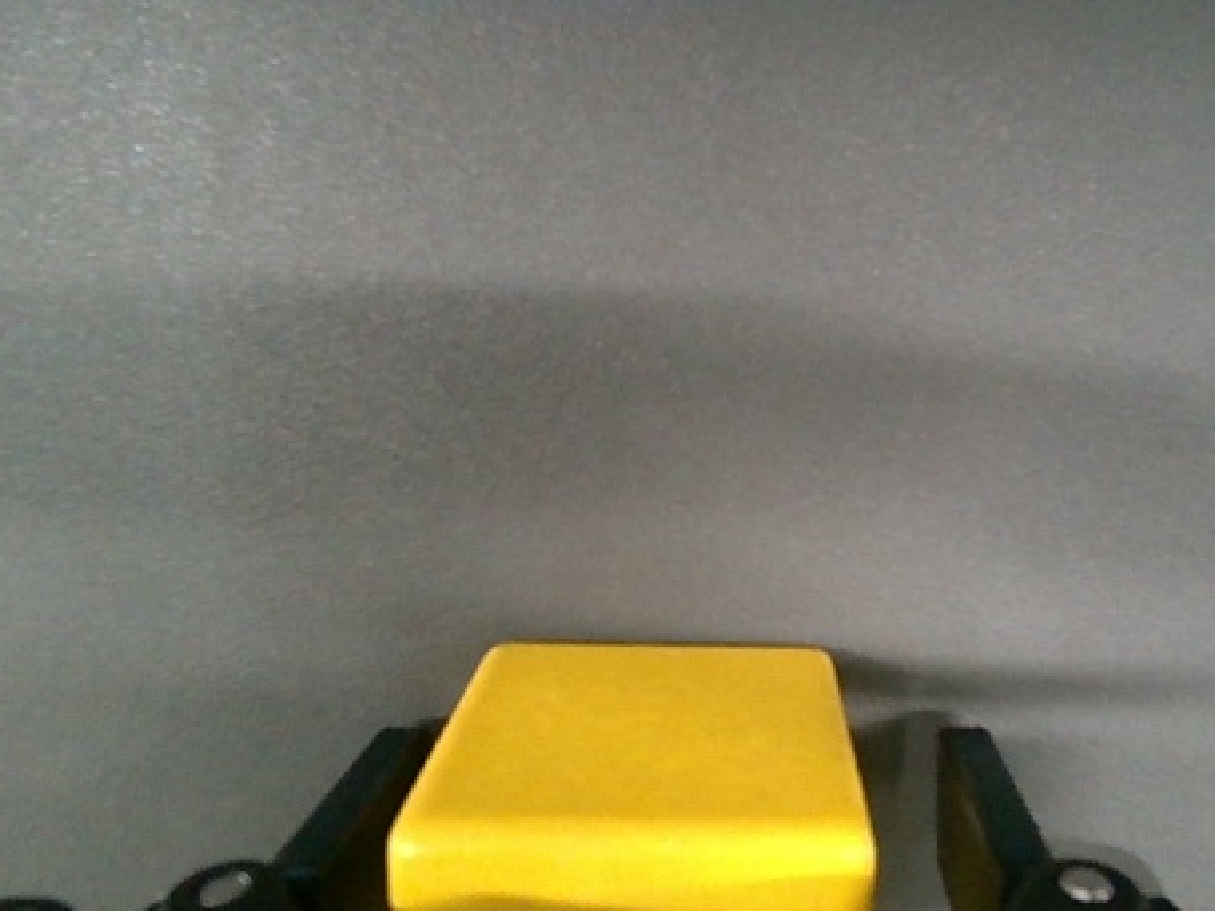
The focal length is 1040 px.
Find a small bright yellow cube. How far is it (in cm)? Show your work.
Pixel: (631, 861)
Edge pixels: (391, 846), (871, 846)
Size in pixels = 871 - 391 = 480 px
Actual size ≈ 4.8 cm
Depth = focal length · actual size / size in pixels = 1040 · 4.8 / 480 = 10.4 cm
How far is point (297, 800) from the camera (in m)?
0.15
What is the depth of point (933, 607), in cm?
14.9
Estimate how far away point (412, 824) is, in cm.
10.3
